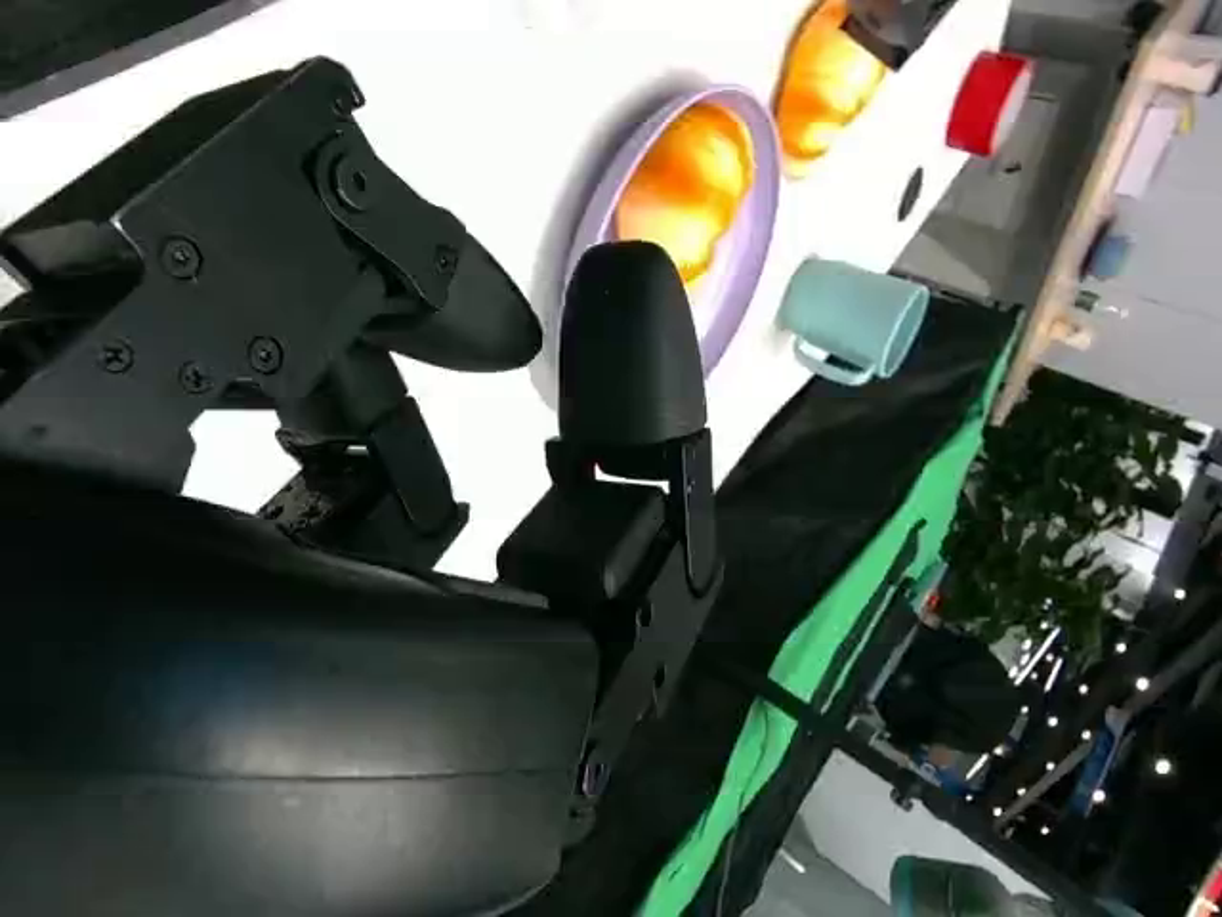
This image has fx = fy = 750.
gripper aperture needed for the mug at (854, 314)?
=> 4.7 in wide.
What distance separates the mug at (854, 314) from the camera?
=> 22.9 in or so.
